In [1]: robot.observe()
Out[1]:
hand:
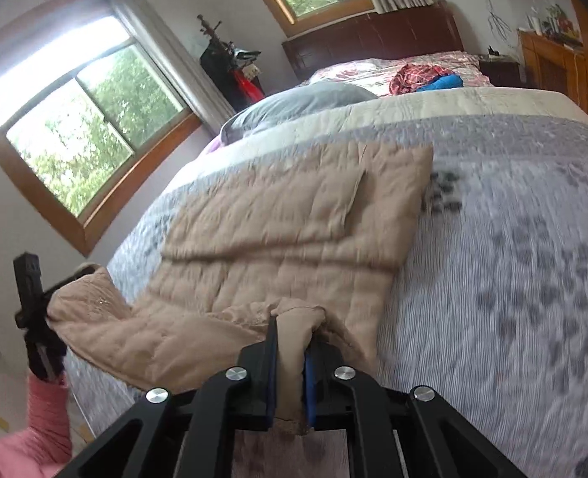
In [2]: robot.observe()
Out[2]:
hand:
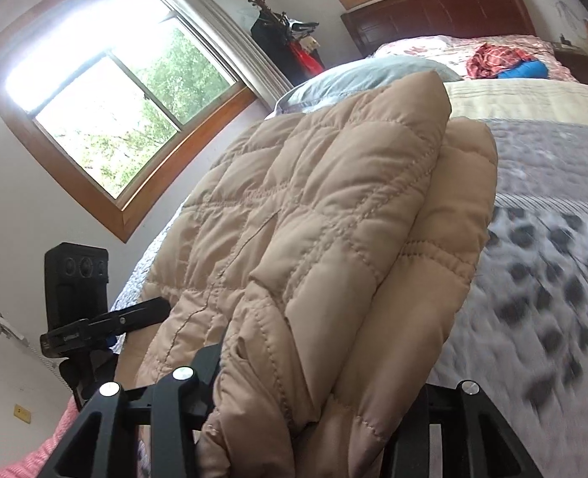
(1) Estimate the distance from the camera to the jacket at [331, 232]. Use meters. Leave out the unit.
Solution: 0.082
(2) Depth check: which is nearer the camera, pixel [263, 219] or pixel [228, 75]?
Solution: pixel [263, 219]
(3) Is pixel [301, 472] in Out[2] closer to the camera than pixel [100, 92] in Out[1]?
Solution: Yes
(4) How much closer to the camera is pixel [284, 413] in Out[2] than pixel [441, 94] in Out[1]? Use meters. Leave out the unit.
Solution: 0.431
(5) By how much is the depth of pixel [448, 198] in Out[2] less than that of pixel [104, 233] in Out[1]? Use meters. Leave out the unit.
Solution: 1.257
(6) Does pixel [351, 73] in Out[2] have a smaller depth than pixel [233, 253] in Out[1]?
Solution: No
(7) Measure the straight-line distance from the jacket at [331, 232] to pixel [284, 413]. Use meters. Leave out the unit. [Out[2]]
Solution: 0.057
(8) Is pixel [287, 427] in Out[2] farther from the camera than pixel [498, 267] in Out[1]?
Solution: No
